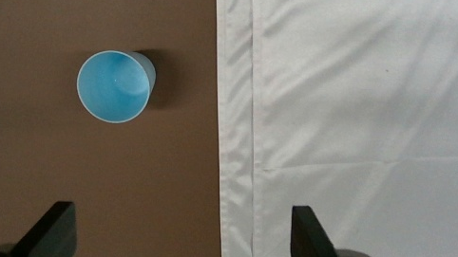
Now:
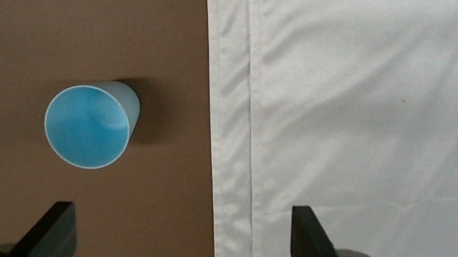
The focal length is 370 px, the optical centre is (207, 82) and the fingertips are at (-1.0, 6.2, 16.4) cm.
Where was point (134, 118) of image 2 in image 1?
[152, 83]
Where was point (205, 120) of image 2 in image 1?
[213, 87]
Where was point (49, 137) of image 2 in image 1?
[81, 95]
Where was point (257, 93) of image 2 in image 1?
[258, 63]
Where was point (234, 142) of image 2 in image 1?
[238, 107]
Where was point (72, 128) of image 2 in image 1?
[100, 88]
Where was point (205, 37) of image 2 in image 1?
[214, 13]
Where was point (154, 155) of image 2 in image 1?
[168, 116]
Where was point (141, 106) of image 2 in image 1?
[156, 74]
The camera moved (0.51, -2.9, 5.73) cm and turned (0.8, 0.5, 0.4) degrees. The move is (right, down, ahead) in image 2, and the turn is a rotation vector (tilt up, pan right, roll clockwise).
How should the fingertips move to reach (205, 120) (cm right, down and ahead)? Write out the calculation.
Same point in image 1: (213, 87)
Lens distortion: small
With the camera's turn undone = (213, 87) rotated by (-0.8, -0.5, -0.4) degrees = (210, 92)
Disparity in y = 92 - 120 = -28 px
Pixels from centre = 92 - 82 = 10 px
Depth = (focal length * move down - pixels from centre * move ahead) / disparity = (370 * (-2.9) - 10 * 5.73) / (-28) = (-1073 - 57.3) / (-28) = -1130.3 / (-28) = 40.4 cm
Right of the camera = (x - centre x) * depth / focal length = (205 - 207) * 40.4 / 370 = -0.2 cm
Down from the camera = (y - centre y) * depth / focal length = (120 - 82) * 40.4 / 370 = 4.1 cm
From the fingertips = (right, down, depth) - fingertips = (-0.2, 4.1, 40.4) - (-1.0, 6.2, 16.4) = (0.8, -2.1, 24.0) cm
Would closing now pinch that exact spot? no
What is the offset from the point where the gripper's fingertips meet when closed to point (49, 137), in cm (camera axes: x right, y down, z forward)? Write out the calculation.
Same point in image 1: (81, 95)
Lens distortion: small
With the camera's turn undone = (81, 95) rotated by (-0.8, -0.5, -0.4) degrees = (77, 101)
Disparity in y = 101 - 137 = -36 px
Pixels from centre = 101 - 82 = 19 px
Depth = (focal length * move down - pixels from centre * move ahead) / disparity = (370 * (-2.9) - 19 * 5.73) / (-36) = (-1073 - 108.87) / (-36) = -1181.87 / (-36) = 32.8 cm
Right of the camera = (x - centre x) * depth / focal length = (49 - 207) * 32.8 / 370 = -14.0 cm
Down from the camera = (y - centre y) * depth / focal length = (137 - 82) * 32.8 / 370 = 4.9 cm
From the fingertips = (right, down, depth) - fingertips = (-14.0, 4.9, 32.8) - (-1.0, 6.2, 16.4) = (-13.0, -1.3, 16.4) cm
Would closing now pinch that exact spot? no
